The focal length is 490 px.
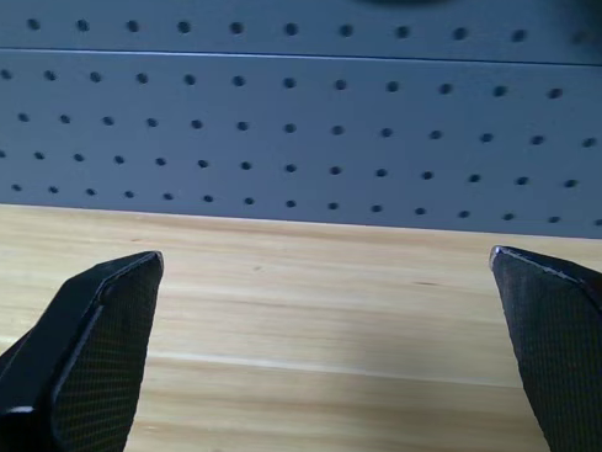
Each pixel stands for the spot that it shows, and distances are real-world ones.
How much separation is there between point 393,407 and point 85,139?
21.6 centimetres

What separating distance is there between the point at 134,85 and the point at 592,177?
248 millimetres

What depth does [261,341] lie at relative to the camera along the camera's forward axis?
8.52 inches

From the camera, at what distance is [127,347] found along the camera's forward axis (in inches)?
3.05

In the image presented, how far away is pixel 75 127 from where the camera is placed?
0.883 ft

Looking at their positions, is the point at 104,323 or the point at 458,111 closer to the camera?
the point at 104,323

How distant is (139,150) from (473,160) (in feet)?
0.608

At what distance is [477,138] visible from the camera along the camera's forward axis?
25.7cm

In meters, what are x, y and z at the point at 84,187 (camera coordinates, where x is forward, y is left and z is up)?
(0.294, 0.133, 0.024)

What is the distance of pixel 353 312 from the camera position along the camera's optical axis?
230mm

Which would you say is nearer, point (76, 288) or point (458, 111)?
point (76, 288)

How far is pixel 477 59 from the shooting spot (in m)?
0.231

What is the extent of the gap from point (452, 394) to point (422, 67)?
0.486 ft

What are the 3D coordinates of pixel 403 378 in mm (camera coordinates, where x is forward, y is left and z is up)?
(202, -43, -64)

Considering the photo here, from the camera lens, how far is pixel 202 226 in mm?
264

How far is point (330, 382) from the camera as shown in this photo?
0.201m

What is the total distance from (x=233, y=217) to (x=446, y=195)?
0.411 ft

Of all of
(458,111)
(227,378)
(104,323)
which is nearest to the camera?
(104,323)

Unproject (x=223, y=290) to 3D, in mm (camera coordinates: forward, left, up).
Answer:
(239, 38, -32)

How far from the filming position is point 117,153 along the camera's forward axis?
278mm

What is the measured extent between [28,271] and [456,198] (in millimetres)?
236

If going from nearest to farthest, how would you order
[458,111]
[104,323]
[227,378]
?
[104,323], [227,378], [458,111]
